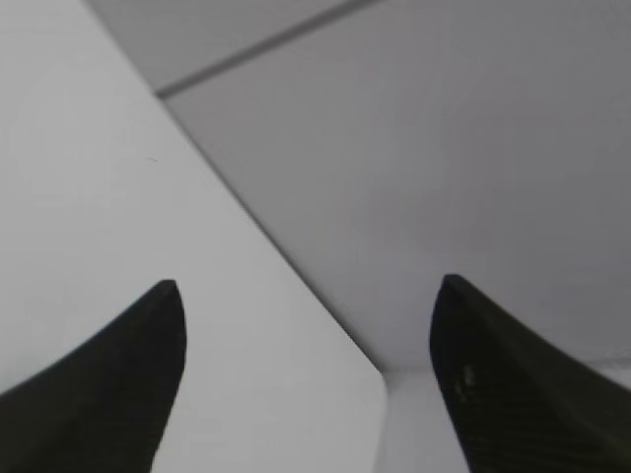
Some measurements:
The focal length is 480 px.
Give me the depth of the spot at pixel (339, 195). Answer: It's about 0.338 m away.
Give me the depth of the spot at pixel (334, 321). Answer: It's about 0.447 m away.
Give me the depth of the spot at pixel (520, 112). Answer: It's about 0.258 m away.
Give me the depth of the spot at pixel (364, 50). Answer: It's about 0.257 m away.
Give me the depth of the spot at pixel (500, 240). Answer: It's about 0.330 m away.
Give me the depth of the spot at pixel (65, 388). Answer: It's about 0.073 m away.
